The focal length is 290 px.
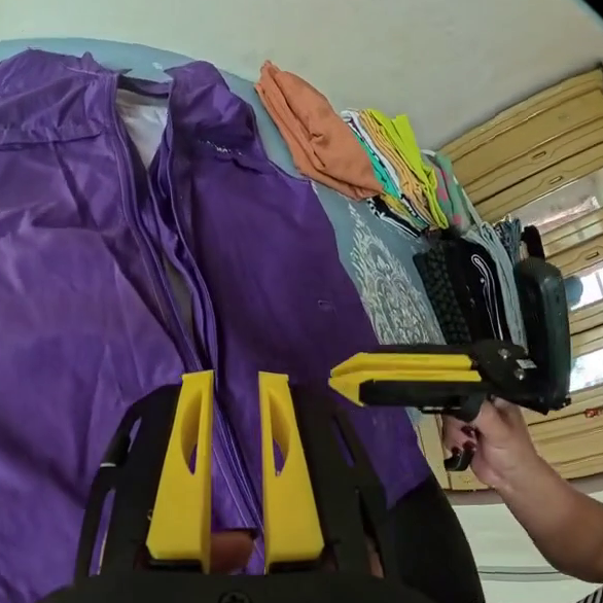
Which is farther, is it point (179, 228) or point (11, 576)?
point (179, 228)

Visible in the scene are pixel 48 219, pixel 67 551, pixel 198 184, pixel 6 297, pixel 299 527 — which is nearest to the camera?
pixel 299 527

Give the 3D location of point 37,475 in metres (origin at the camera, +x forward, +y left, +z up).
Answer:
(0.120, 0.186, -0.113)

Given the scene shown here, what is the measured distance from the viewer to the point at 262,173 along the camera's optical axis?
473 millimetres

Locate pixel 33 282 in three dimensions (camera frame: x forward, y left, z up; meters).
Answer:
(0.179, 0.220, 0.034)

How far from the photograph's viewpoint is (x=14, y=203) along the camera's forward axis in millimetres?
197

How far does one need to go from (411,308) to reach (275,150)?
1.600 ft

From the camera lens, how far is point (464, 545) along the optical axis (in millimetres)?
331

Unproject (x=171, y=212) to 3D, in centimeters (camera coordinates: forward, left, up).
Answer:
(31.8, 14.5, 11.2)

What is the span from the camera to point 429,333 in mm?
775

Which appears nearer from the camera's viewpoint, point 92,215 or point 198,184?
point 92,215

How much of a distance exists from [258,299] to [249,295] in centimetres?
1.3

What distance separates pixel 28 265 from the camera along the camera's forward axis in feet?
0.59

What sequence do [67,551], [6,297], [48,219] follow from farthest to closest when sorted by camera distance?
[48,219] > [6,297] > [67,551]

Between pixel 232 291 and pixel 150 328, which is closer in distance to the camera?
pixel 150 328

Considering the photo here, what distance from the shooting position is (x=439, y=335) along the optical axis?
0.84m

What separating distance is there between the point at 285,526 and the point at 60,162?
0.41 metres

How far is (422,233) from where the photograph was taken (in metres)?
1.14

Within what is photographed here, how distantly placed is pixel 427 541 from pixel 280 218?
548mm

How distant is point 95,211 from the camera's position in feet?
0.85

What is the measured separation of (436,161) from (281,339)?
123.6cm

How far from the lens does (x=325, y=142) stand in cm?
66.3

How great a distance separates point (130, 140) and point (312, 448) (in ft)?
1.40
